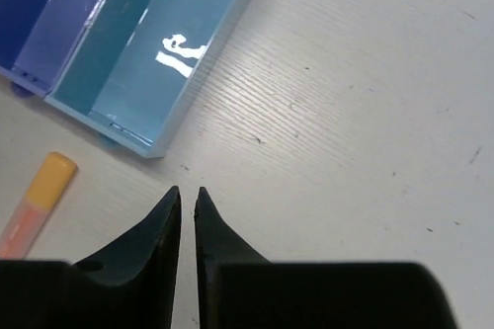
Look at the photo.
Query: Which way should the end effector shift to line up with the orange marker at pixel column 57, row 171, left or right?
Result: left
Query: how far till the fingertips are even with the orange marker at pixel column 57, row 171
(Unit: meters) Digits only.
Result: 0.094
